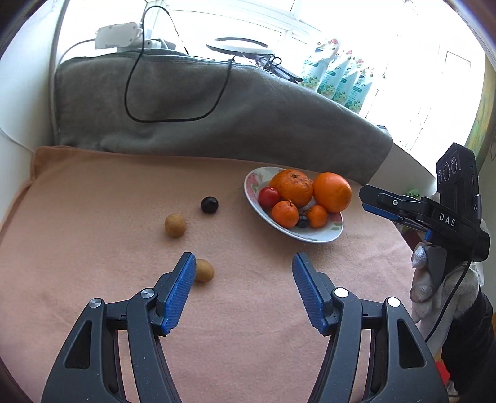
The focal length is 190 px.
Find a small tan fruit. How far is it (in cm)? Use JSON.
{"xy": [174, 221], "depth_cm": 21.0}
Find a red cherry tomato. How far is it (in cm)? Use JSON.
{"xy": [269, 196], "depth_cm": 27.6}
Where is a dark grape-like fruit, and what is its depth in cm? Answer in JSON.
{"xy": [209, 203], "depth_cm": 25.5}
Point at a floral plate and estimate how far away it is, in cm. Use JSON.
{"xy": [259, 178], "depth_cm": 32.8}
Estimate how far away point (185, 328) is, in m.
0.143
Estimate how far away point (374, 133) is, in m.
0.385
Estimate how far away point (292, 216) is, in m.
0.261
